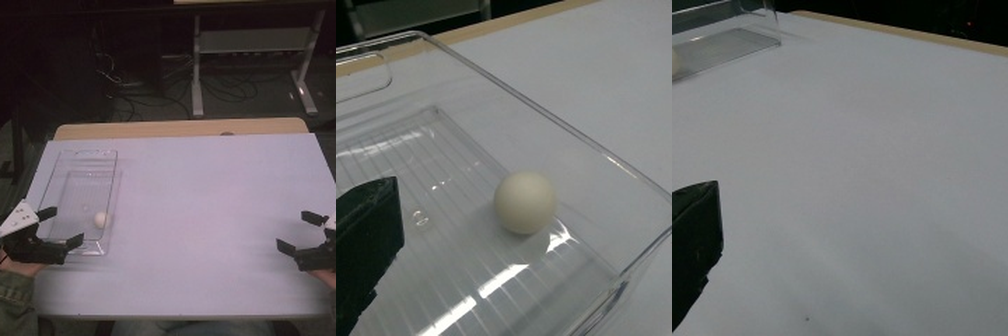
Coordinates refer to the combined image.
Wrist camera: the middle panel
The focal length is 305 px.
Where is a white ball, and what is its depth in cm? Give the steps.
Position in the image: (525, 203)
Opposite edges: (493, 209), (556, 197)
Apparent span = sqrt((556 - 493)^2 + (209 - 197)^2) = 64 px
Real span ≈ 4.2 cm
Distance from the camera = focal length * real span / apparent span = 305 * 4.2 / 64 = 20.0 cm
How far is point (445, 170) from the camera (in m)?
0.263
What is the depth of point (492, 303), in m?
0.184
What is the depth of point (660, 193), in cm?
14.1
